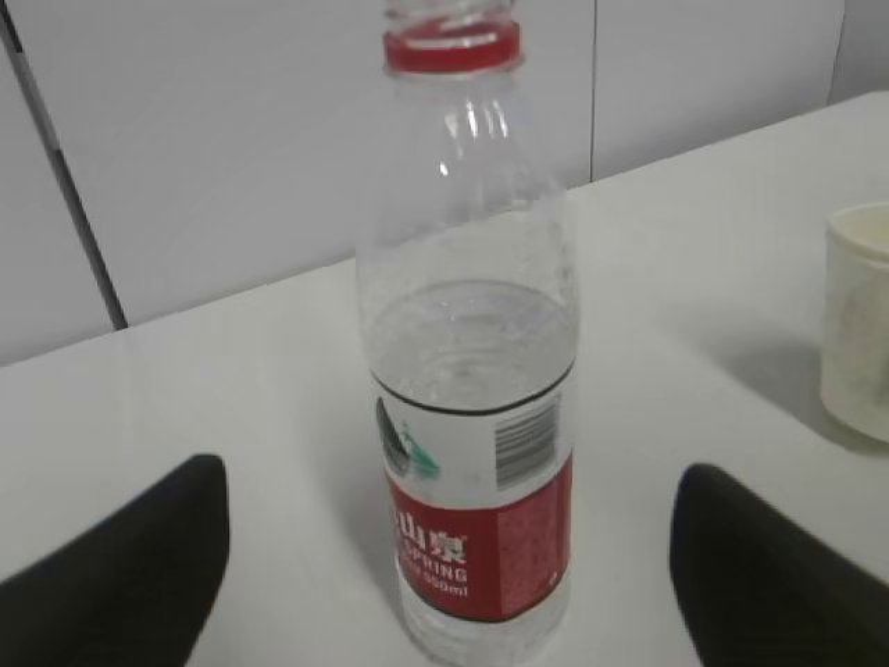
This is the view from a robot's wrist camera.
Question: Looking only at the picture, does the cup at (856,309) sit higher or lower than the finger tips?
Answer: higher

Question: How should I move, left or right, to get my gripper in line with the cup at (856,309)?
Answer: right

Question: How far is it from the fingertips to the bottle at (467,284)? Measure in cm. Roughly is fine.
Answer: 6 centimeters

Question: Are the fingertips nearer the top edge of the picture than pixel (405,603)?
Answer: yes

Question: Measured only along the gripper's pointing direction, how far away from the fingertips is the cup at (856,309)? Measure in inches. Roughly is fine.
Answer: 7 inches

